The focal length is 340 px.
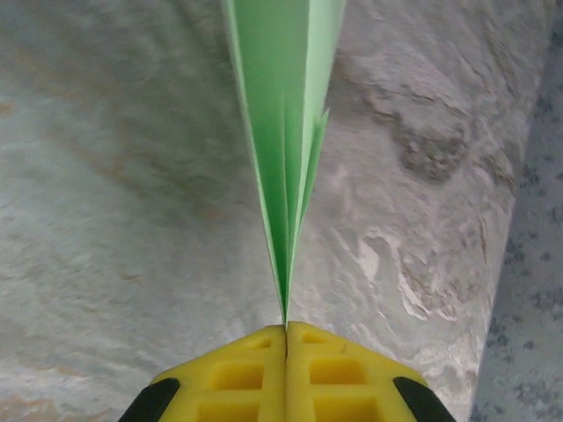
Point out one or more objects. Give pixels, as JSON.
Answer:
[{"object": "pale green paper", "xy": [283, 132]}]

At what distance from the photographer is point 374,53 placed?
0.838 ft

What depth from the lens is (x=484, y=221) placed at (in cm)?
36.8

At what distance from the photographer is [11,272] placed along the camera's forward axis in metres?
0.138

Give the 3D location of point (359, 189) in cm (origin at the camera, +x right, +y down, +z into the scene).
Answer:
(5.6, -1.6, 25.3)

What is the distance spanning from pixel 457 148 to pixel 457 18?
12.1 cm

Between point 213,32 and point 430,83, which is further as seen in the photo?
point 430,83

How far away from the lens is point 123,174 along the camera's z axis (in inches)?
6.31

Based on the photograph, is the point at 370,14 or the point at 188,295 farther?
the point at 370,14

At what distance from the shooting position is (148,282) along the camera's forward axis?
6.66 inches

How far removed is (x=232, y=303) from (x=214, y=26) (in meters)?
0.153

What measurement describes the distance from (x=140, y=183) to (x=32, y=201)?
0.043m

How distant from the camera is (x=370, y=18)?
252 mm

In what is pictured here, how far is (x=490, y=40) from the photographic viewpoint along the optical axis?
35.9cm

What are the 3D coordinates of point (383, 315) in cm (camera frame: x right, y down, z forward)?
(8.2, 8.4, 27.7)

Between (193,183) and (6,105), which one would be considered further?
(193,183)

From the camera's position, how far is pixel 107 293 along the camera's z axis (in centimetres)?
15.9

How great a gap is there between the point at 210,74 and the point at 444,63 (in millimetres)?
234
